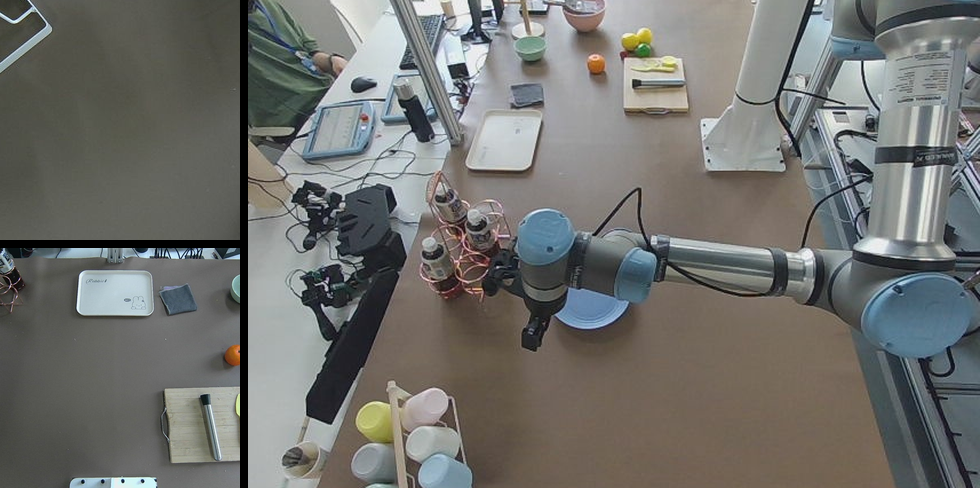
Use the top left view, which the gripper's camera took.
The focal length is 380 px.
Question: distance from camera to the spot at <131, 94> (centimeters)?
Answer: Roughly 40.4 centimeters.

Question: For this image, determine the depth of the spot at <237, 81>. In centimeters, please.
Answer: The spot at <237, 81> sits about 38.8 centimeters away.

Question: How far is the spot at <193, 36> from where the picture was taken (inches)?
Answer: Roughly 15.8 inches from the viewpoint.

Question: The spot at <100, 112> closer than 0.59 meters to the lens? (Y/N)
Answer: Y

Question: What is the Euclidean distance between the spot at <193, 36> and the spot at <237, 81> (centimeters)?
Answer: Best guess: 6.7 centimeters.

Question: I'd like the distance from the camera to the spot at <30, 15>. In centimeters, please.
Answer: I'd say 42.9 centimeters.

